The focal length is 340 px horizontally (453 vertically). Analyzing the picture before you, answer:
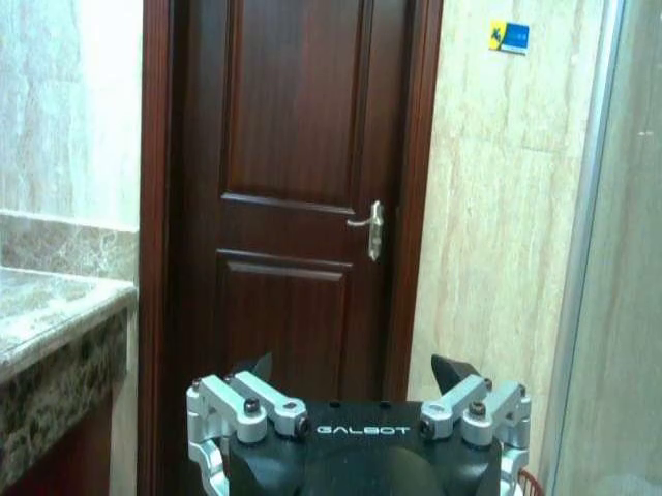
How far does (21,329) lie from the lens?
624mm

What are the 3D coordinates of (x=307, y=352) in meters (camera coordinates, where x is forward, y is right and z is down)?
(1.118, -0.094, 0.250)

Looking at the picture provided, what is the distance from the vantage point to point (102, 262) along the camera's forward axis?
0.946 m

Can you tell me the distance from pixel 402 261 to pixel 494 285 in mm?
306

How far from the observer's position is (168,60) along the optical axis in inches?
36.35

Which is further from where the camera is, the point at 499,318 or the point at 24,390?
the point at 499,318

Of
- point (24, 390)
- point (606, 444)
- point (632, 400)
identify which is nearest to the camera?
point (24, 390)

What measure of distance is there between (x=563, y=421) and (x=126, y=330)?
52.69 inches

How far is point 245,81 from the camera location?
1.042m

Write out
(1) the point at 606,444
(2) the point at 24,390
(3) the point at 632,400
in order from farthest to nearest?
(1) the point at 606,444 > (3) the point at 632,400 > (2) the point at 24,390

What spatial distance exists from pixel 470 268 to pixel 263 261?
2.131 feet

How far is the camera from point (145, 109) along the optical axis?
3.038 ft

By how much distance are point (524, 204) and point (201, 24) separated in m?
1.070

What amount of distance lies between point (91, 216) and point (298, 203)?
1.941 feet

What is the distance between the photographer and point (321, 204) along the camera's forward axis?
1084mm

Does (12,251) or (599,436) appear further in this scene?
(599,436)

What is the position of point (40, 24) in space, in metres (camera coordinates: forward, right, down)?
(0.908, -0.800, -0.464)

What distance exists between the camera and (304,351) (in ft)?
3.667

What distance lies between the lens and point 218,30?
40.27 inches

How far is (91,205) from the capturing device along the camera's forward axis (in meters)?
0.949

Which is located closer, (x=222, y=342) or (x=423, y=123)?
(x=423, y=123)

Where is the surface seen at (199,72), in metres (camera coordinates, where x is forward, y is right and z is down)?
(1.024, -0.419, -0.412)

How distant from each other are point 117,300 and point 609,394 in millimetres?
1391
